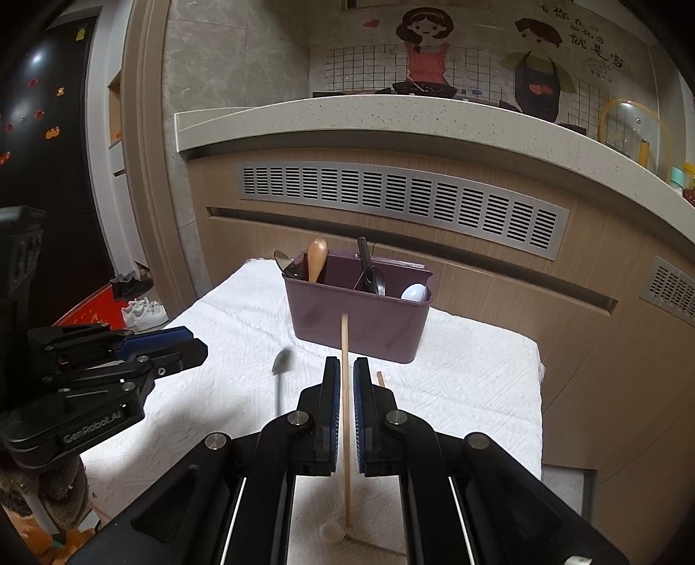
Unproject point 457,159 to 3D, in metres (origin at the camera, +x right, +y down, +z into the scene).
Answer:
(0.158, -0.192, 0.319)

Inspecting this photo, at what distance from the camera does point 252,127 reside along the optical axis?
15.46 inches

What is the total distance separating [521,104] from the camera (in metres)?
0.560

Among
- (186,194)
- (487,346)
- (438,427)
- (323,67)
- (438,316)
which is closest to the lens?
(438,427)

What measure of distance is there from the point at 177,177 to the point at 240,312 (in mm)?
411

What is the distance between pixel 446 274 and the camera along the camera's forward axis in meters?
0.415

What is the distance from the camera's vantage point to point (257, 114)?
37.4cm

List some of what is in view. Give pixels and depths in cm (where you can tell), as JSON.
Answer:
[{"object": "purple bin", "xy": [360, 326], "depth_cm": 34.5}, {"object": "wooden spoon", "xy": [317, 261], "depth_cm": 36.9}, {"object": "chopstick", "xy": [344, 348]}, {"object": "metal spoon", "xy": [283, 260]}]

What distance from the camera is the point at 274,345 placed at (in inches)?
15.29

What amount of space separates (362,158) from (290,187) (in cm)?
15.4

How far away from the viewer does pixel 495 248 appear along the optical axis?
14.15 inches

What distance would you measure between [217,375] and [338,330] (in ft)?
0.607

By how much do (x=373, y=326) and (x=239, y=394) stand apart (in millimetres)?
198

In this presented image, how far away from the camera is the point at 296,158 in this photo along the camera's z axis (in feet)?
1.390

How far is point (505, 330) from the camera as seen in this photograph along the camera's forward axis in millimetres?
406

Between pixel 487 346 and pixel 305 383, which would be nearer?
pixel 305 383

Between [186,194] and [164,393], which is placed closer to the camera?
[164,393]

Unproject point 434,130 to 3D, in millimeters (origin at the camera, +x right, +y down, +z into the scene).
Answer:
(117, -218, 291)
